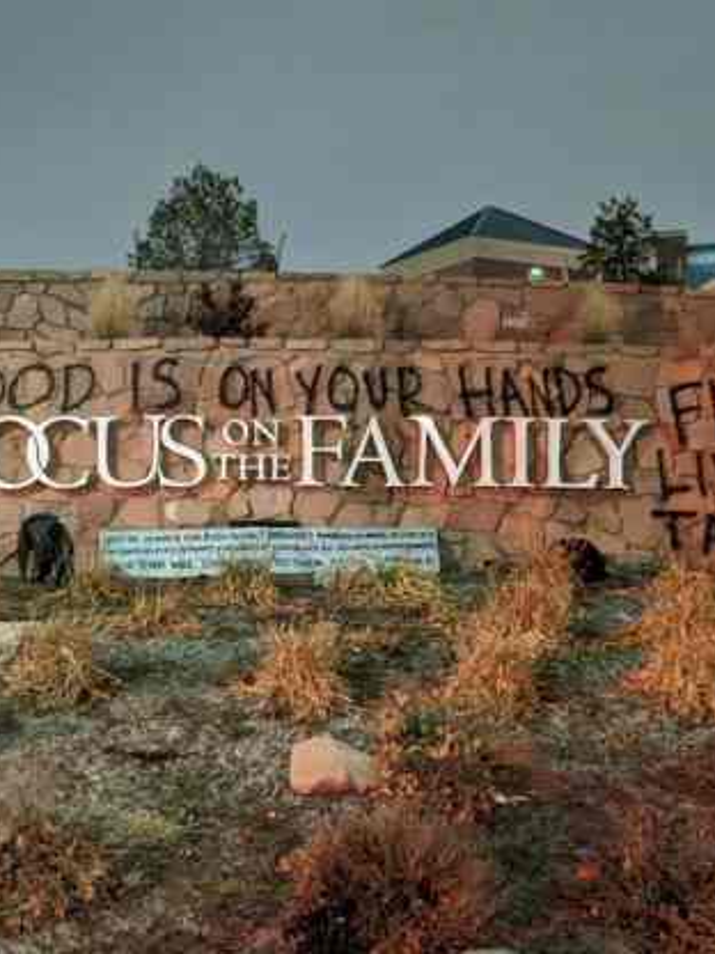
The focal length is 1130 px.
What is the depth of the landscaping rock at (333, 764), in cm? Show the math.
Edges: (287, 767), (376, 763)
Physical size ≈ 38.6 cm
Size in pixels = √((376 - 287)² + (767 - 763)²) = 89 px
Depth = focal length · physical size / size in pixels = 1130 · 38.6 / 89 = 490.1 cm
